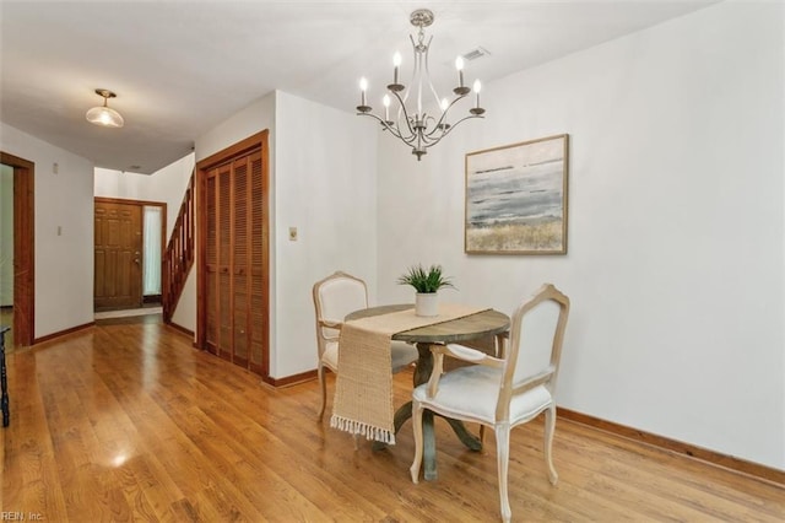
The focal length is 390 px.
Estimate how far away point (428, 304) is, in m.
2.264
